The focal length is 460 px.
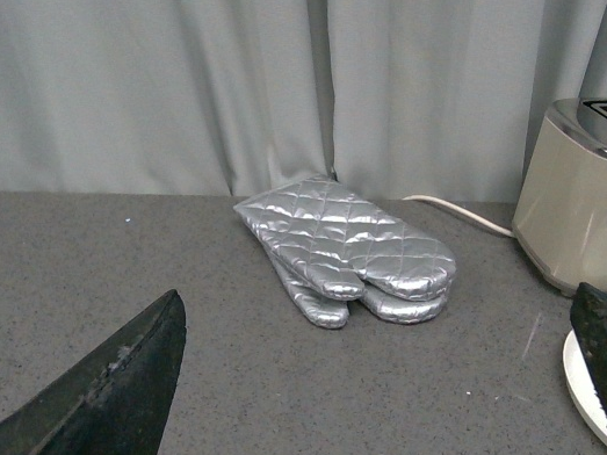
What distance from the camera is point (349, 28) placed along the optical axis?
0.53 metres

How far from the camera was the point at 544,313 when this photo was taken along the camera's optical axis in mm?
487

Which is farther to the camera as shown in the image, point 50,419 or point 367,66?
point 367,66

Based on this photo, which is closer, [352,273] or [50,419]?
[50,419]

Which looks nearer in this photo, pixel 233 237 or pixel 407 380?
pixel 407 380

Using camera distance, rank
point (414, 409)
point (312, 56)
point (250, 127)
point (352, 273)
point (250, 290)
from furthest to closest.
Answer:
point (250, 127) > point (312, 56) > point (250, 290) > point (352, 273) > point (414, 409)

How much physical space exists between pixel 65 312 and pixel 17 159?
30.5 cm

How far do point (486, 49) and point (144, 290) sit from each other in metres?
0.49

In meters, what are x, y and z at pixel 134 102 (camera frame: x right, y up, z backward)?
(-0.224, 0.165, -0.620)

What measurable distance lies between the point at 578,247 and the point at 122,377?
1.654ft

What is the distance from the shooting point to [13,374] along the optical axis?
1.421 ft

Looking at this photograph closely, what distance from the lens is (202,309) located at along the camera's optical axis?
0.50 m

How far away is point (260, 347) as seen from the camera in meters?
0.45

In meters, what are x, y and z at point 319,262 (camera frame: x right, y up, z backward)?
(0.018, -0.038, -0.497)

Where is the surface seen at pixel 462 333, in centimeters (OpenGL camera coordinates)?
(16.2, -10.8, -46.6)

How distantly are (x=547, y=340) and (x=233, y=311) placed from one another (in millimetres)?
323

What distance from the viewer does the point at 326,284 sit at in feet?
1.51

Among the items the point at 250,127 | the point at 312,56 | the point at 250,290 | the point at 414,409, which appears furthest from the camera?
the point at 250,127

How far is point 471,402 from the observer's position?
0.40 metres

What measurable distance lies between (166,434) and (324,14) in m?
0.48

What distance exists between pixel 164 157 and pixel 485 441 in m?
0.53

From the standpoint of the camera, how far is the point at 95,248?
58.8 cm

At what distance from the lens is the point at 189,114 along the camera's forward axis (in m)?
0.63
